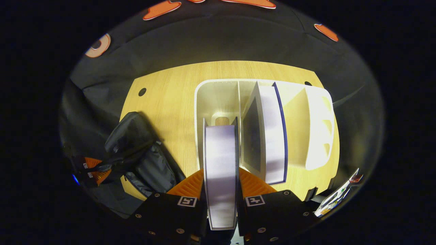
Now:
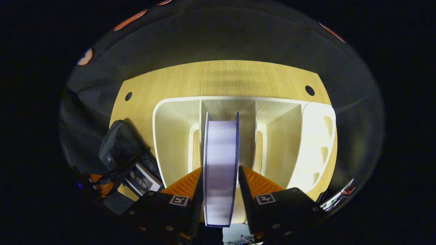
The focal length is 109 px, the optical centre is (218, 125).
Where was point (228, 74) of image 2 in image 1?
[240, 72]
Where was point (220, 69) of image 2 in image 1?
[232, 68]
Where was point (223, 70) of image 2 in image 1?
[235, 69]
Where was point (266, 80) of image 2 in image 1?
[271, 76]
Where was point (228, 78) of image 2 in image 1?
[240, 74]
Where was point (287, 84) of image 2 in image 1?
[289, 79]
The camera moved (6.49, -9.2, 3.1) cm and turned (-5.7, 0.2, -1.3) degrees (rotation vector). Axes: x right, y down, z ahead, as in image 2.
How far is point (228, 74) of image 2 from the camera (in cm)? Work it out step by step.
Match in image 1: (240, 72)
Lens distortion: too large to triangulate
Depth ≈ 37.0 cm
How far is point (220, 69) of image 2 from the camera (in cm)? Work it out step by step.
Match in image 1: (232, 68)
Lens distortion: too large to triangulate
Depth ≈ 37.7 cm
